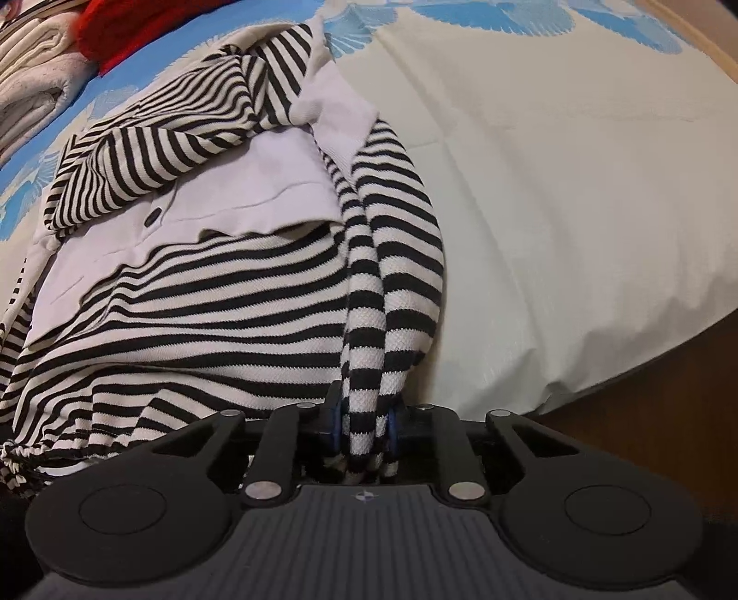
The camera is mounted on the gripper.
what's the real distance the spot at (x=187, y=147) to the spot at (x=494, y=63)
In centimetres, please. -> 31.2
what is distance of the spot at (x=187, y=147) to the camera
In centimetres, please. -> 23.5
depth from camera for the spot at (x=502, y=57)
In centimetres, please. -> 28.3
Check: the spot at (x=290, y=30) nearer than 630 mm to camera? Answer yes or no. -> yes
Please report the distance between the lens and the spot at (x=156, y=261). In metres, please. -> 0.221
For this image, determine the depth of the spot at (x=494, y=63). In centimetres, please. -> 27.9
